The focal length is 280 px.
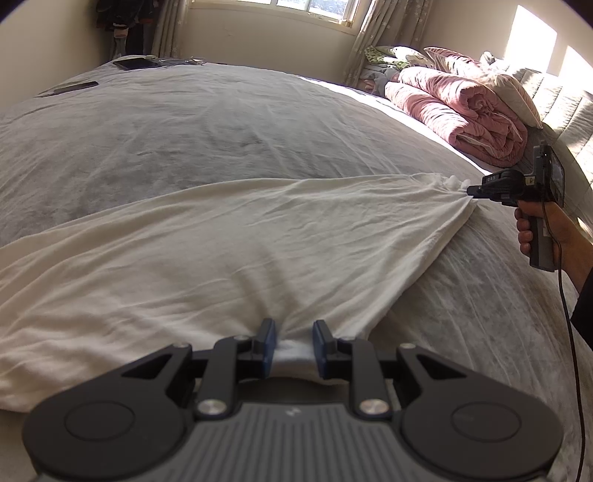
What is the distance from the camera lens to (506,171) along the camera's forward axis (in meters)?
0.295

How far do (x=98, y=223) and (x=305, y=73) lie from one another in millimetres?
2354

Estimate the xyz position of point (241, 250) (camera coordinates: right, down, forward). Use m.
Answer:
(-0.035, -0.008, 0.193)

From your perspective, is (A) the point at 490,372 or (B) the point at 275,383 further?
(A) the point at 490,372

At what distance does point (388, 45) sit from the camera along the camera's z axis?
1.685 m

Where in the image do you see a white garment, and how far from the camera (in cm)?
(229,244), 19.4 cm

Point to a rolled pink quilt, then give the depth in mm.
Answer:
(459,114), 817 mm

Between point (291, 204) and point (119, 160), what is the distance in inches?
8.18

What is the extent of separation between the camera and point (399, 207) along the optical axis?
0.316m

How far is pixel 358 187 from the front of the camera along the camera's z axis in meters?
0.327

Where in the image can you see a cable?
(573, 352)

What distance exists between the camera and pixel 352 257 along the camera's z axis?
0.220 meters

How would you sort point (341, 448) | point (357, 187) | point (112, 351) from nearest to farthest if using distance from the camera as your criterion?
1. point (341, 448)
2. point (112, 351)
3. point (357, 187)

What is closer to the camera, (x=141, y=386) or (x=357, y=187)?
(x=141, y=386)

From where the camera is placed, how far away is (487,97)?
2.414 feet

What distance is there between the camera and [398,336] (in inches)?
7.05

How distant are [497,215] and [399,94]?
3.132 feet

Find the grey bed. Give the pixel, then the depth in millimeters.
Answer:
(185, 130), 346 millimeters

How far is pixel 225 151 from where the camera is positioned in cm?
31.9

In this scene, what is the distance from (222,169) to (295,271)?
0.159 m

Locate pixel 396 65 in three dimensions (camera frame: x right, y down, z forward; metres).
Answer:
(0.694, -1.307, 1.408)
